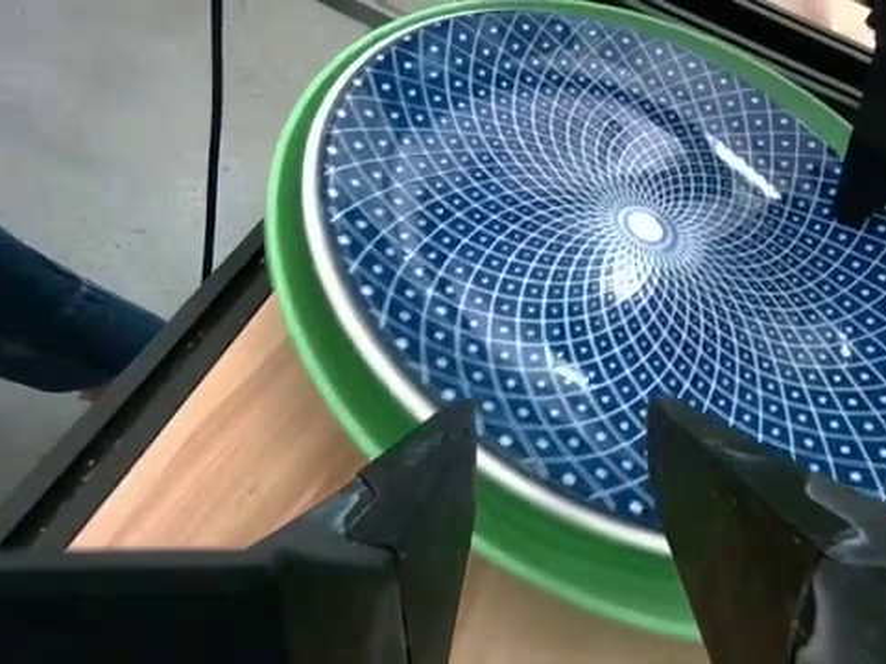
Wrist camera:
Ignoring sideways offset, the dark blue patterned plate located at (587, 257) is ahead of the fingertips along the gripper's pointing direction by four inches.
